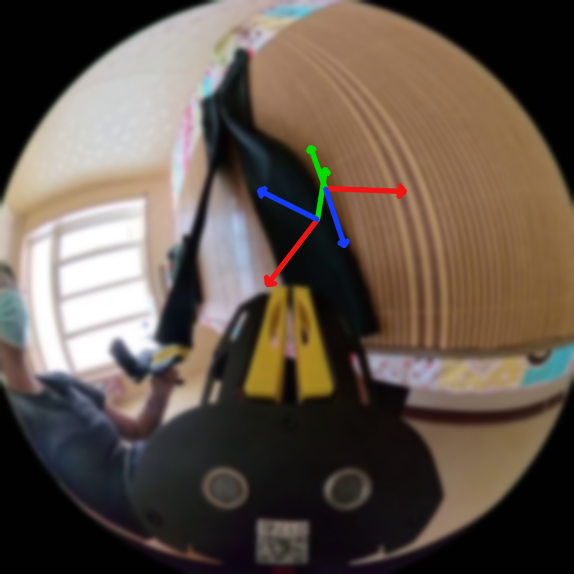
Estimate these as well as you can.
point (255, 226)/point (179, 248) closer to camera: Point (255, 226).
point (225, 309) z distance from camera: 47.9 cm.
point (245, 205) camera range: 28.6 cm.
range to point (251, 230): 28.7 cm.
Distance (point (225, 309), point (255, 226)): 29.2 cm.
